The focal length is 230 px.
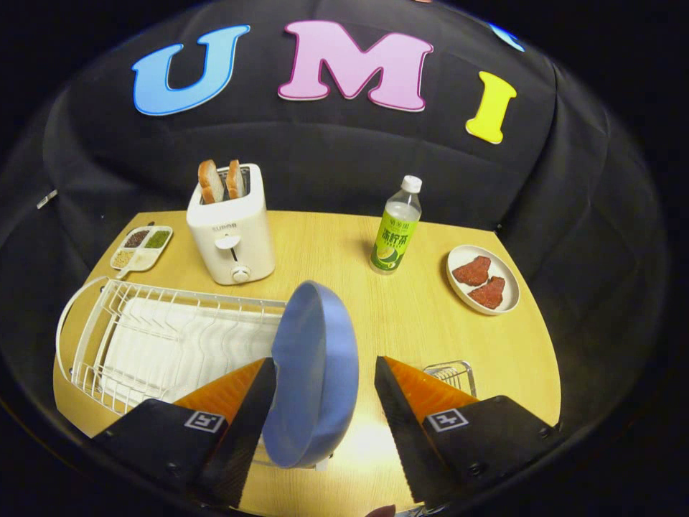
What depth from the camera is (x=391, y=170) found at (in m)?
0.555

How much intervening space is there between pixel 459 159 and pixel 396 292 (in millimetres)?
471

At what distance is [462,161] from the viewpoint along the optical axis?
0.554 m

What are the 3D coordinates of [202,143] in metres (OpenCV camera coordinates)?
(-0.321, -0.312, 0.410)

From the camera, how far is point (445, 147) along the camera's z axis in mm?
515

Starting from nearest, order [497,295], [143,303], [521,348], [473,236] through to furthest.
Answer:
[143,303] < [521,348] < [497,295] < [473,236]

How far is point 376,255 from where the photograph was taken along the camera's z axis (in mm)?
424

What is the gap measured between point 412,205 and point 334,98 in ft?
1.058

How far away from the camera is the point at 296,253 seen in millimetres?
457

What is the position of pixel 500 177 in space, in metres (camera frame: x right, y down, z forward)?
(0.518, -0.312, 0.607)

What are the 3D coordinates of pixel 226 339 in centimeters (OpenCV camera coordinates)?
(-16.9, 13.2, 28.9)

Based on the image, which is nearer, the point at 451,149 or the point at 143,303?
the point at 143,303

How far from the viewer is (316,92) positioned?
0.369 metres

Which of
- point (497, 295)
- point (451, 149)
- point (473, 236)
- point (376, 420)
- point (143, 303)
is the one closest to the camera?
point (376, 420)

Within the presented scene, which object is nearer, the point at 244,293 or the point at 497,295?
the point at 244,293

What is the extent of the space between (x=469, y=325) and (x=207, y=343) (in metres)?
0.442

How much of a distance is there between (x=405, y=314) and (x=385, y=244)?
141 mm

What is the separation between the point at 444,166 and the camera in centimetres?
56.3

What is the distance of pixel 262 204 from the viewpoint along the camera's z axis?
30.9cm

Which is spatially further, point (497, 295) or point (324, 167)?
point (324, 167)

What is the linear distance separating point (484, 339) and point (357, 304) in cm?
25.7

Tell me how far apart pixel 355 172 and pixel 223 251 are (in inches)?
15.34

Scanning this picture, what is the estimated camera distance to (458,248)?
0.498 metres
